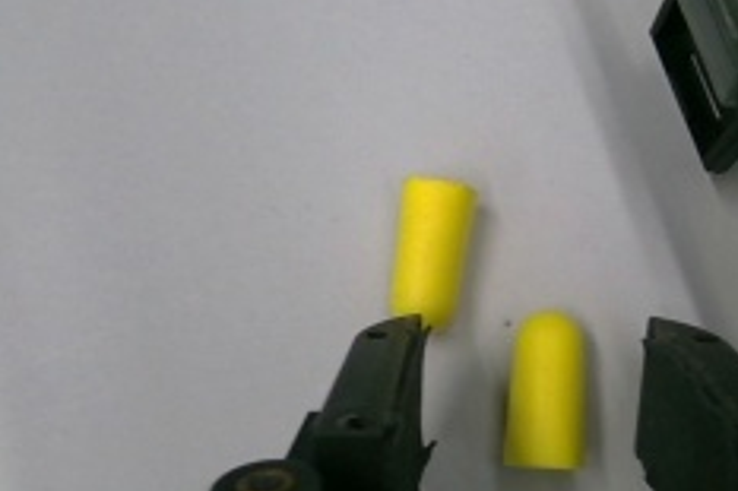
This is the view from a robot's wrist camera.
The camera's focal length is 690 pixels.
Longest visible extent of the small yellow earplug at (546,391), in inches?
Looks like 0.9 inches.
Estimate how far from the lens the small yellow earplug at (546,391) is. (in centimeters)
About 10.2 centimeters from the camera.
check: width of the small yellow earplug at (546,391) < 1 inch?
yes
